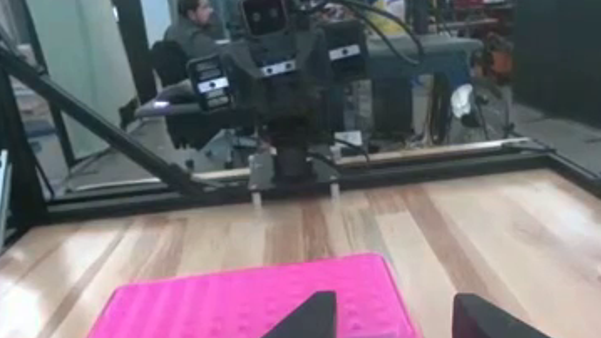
**Is the point at 600,163 nearer the camera than the point at 174,166 is?**
No

**Is it the case that the point at 595,226 lies farther from the camera than the point at 533,25?**
No

**In three-dimensional space, how far apart are the point at 414,199 and the point at 174,166? Give it in cm.**
33.1 cm

**what is distance of the point at 268,318 to the camera
Give it in cm.**
33.8 cm

**Range to the point at 87,7? Give it in cm.**
493.2 cm

**Could you work out the distance between the point at 595,226 and the point at 87,7? Give it in cm.**
507.1 cm

**Give me the depth of the point at 414,199. Give it in cm.**
69.4 cm

**Not the pixel distance, the real one: how far is the point at 533,25 from the point at 268,318? Give it in cm.**
492.8 cm

